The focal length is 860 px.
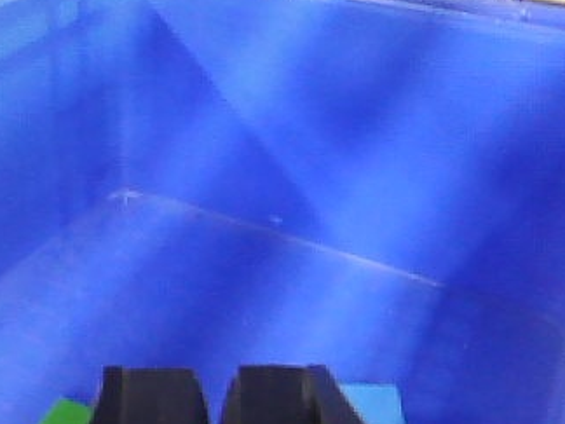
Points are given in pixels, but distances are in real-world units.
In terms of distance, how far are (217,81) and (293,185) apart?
0.08 metres

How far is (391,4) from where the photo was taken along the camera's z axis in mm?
452

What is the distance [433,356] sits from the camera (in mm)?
452

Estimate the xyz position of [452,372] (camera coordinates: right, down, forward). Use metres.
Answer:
(0.086, 0.082, 0.444)

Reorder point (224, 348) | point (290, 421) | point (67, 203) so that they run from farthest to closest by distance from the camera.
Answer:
point (67, 203) > point (224, 348) > point (290, 421)

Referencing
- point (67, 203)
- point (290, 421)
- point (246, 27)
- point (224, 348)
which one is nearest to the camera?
point (290, 421)

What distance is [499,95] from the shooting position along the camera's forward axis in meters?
0.45

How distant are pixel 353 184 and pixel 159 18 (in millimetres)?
152

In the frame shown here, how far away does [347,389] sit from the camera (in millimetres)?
383

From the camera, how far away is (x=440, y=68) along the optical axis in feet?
1.49

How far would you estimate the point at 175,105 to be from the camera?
0.53 metres

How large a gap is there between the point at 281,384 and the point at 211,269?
391mm

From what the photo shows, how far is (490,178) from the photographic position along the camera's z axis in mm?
471

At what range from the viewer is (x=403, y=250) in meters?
0.51

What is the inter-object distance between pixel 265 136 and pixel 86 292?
14.1 cm

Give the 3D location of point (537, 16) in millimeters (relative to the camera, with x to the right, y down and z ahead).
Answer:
(128, -98, 441)

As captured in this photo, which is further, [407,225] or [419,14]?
[407,225]

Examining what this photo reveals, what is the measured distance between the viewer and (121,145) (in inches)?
21.81

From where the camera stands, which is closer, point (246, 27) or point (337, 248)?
point (246, 27)

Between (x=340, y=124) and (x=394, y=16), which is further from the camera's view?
(x=340, y=124)

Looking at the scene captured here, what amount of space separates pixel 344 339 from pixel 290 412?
35.6cm

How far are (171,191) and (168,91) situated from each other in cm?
7.0

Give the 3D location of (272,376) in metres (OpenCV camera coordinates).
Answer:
(-0.001, 0.022, 0.114)
